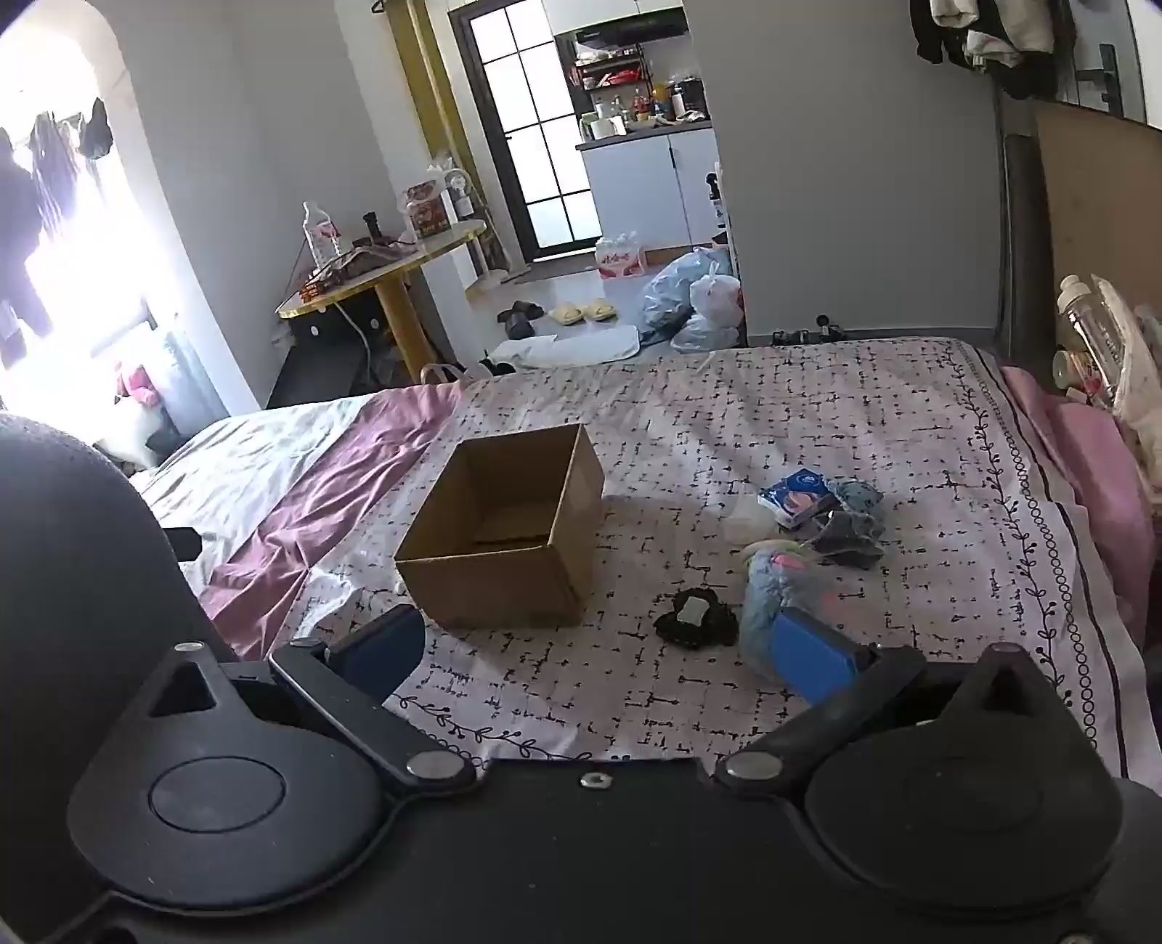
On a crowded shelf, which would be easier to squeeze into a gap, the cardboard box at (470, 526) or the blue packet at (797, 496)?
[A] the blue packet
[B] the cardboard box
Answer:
A
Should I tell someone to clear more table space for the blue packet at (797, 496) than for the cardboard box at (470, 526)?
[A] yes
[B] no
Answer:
B
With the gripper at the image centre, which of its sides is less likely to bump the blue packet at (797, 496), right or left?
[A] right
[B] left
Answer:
B
